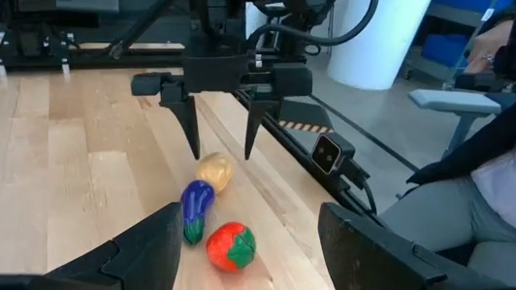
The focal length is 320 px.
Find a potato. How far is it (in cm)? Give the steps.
Position in the image: (214, 169)
Edges: (203, 159), (230, 179)
Size in the image = sqrt((230 - 203)^2 + (179 - 159)^2) = 34 px
Physical size: about 4.0 cm
Depth = focal length * physical size / size in the image = 320 * 4.0 / 34 = 37.6 cm
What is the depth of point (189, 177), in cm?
39.9
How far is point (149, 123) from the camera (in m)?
0.496
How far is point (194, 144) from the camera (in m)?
0.361
